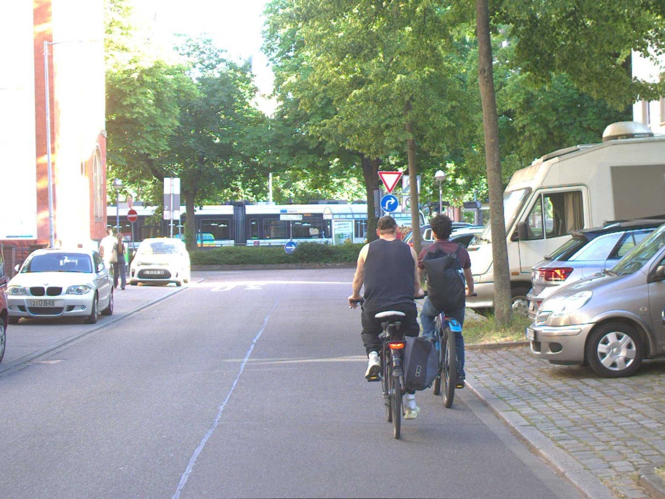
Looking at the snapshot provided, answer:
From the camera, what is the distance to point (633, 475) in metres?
9.17

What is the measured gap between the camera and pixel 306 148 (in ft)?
208

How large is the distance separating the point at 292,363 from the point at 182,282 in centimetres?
2639

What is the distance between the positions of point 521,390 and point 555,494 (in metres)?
5.67

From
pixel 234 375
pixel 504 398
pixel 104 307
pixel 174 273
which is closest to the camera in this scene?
pixel 504 398

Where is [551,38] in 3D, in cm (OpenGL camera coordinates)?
(309, 297, -2012)

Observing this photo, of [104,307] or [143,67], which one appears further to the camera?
[143,67]

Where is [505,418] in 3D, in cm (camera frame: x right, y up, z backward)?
(154, -150, -1271)

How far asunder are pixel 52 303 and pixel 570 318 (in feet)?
45.6

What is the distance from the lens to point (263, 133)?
6574cm

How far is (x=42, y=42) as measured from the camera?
43.9m

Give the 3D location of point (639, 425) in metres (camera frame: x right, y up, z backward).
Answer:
(2.48, -1.41, -11.49)

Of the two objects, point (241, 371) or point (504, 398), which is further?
point (241, 371)

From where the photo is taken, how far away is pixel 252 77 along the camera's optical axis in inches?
2628

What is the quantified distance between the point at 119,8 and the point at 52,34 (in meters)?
15.0

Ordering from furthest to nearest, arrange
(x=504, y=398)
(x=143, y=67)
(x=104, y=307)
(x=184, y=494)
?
(x=143, y=67) → (x=104, y=307) → (x=504, y=398) → (x=184, y=494)

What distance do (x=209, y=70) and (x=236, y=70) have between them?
79.7 inches

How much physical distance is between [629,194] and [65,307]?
10.7m

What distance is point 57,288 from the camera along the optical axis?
26.4 m

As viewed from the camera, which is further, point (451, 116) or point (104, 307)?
point (451, 116)

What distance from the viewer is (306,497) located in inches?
338

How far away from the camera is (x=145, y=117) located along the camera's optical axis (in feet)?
187

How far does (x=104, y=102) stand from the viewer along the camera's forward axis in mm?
51014
